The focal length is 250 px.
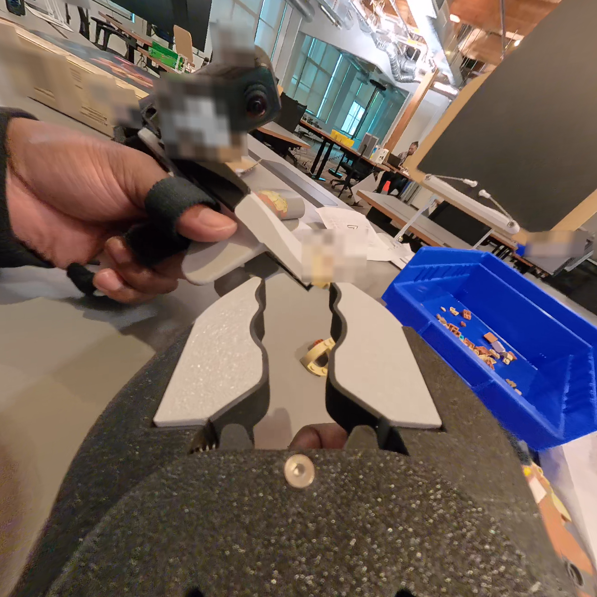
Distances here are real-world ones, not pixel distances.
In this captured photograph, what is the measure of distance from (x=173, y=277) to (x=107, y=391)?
0.252 ft

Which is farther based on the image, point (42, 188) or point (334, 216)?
point (334, 216)

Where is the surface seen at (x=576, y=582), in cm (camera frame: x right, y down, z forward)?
(17.5, 17.9, 15.8)

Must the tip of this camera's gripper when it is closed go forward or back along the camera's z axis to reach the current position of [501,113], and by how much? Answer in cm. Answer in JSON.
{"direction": "forward", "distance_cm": 34.9}

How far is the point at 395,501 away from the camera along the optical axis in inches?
1.80

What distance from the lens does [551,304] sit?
1.344 feet

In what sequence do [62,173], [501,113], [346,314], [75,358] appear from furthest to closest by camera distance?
[501,113], [75,358], [62,173], [346,314]

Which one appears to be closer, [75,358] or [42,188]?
[42,188]

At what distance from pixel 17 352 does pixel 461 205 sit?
0.66 metres

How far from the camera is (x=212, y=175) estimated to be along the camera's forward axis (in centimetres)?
13.0

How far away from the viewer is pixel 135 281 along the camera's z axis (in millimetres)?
154

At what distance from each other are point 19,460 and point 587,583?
0.33m

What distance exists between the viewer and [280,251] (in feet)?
0.43

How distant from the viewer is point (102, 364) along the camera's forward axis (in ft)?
0.51

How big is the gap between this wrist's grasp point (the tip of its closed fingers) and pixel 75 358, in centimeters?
14.3

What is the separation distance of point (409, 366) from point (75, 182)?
17.4 cm

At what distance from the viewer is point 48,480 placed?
112mm

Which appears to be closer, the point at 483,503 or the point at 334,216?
the point at 483,503

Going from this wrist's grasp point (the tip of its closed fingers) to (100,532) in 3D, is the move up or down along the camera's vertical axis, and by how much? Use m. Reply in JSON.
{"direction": "down", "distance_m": 0.048}

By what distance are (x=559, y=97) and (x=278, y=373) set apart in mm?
691

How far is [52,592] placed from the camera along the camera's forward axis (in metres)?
0.04

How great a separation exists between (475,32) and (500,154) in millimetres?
6792

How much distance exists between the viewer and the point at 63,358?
0.15m

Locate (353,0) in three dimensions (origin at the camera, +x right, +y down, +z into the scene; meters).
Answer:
(1.027, -5.602, 4.713)

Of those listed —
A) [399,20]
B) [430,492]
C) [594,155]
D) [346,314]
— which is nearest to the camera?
[430,492]

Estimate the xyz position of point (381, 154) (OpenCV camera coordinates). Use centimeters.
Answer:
(138.0, -238.3, 414.1)

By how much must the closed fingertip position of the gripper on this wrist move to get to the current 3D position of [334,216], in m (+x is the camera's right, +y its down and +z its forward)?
(0.075, -0.160, 0.376)
